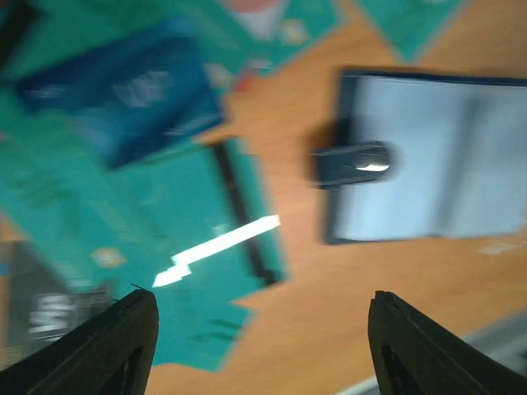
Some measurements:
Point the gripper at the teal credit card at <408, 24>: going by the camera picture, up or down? Up
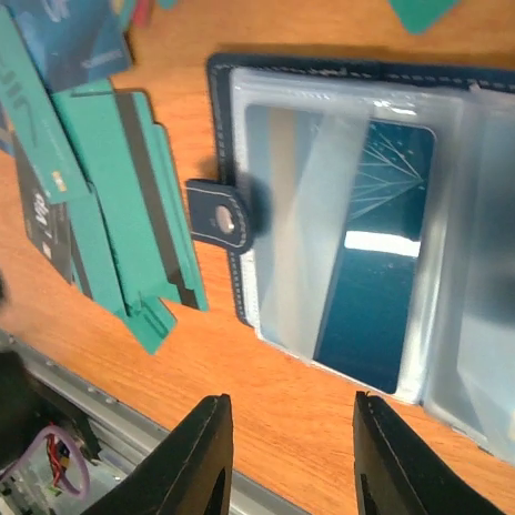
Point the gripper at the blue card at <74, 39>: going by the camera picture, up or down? Up
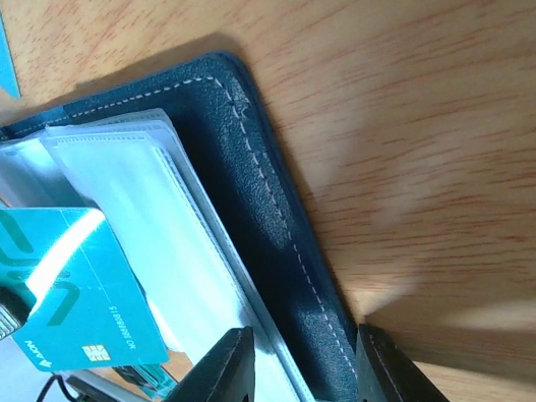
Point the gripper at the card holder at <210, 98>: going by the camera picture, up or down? Up
